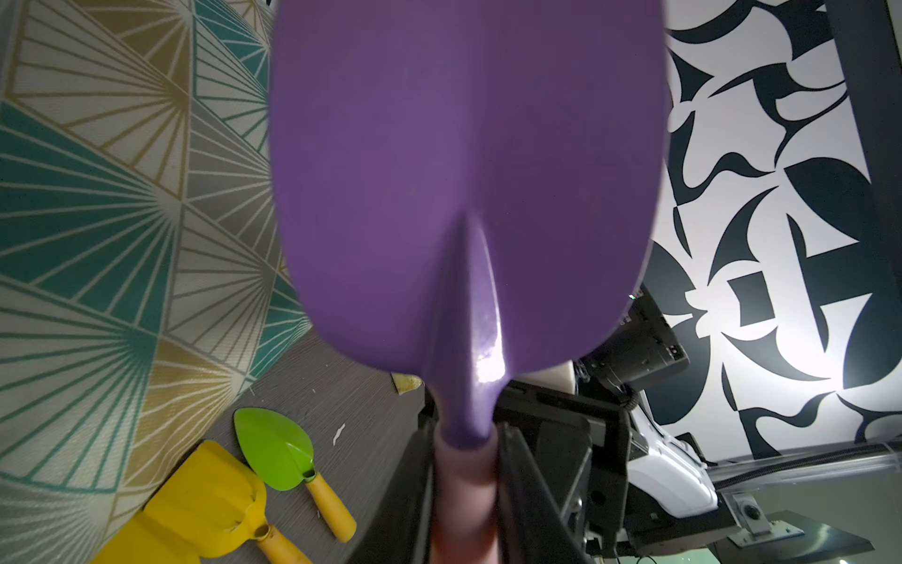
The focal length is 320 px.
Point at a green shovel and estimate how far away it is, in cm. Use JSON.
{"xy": [277, 447], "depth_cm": 35.4}
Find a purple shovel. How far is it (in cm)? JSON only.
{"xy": [468, 122], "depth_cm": 5.4}
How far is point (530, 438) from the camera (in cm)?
13.2
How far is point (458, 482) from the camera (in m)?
0.072
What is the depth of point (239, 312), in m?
0.232
